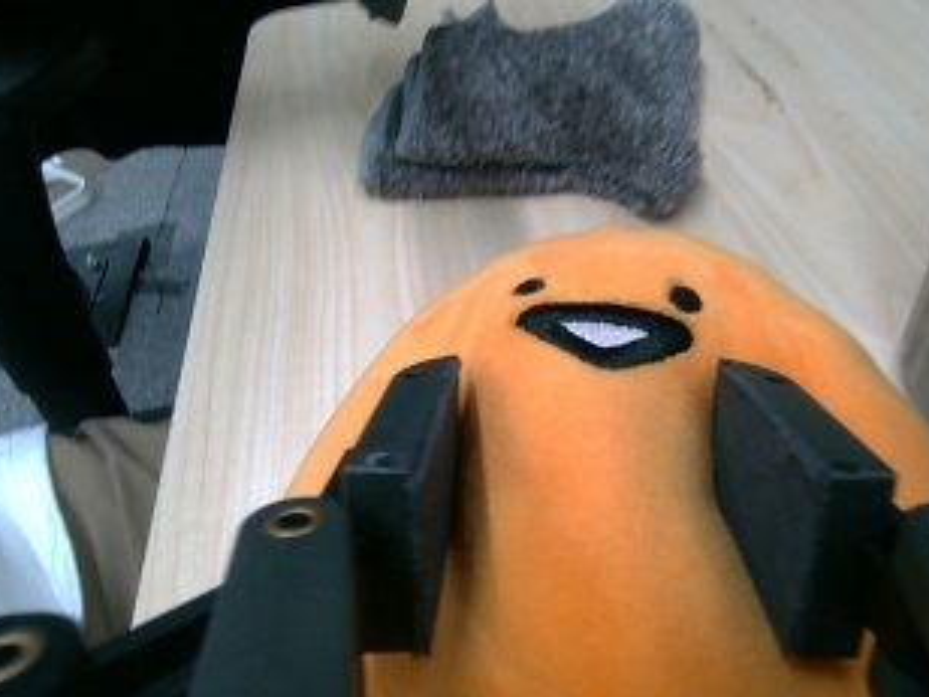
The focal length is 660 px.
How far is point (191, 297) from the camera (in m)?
1.228
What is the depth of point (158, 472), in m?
0.296
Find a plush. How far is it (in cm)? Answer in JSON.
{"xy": [604, 626], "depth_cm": 8.3}
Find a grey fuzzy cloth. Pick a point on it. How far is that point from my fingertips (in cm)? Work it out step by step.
Where the fingertips would meet: at (573, 400), depth ≈ 11.2 cm
Grey fuzzy cloth: at (523, 113), depth ≈ 25.9 cm
Forward = object depth − fingertip depth = 25.9 − 11.2 = 14.7 cm
Right of the fingertips ≈ -0.8 cm
Down from the fingertips ≈ -10.5 cm
Straight-line distance = √(forward² + right² + down²) = √(14.7² + (-0.8)² + (-10.5)²) = 18.1 cm
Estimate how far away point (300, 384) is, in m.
0.221
